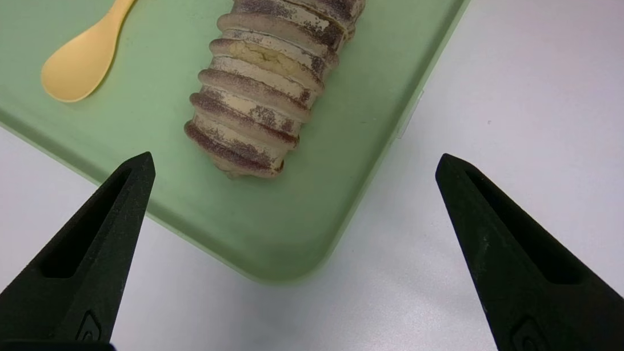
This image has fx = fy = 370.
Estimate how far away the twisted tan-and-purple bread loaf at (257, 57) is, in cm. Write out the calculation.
True span ≈ 6.1 cm
Edges: (213, 40), (323, 83)
Span in pixels = √((323 − 213)² + (83 − 40)²) = 118 px
Depth = focal length × true span ÷ span in pixels = 370 × 6.1 ÷ 118 = 19.1 cm
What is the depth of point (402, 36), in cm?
21.1
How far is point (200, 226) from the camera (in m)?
0.228
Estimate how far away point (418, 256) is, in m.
0.205
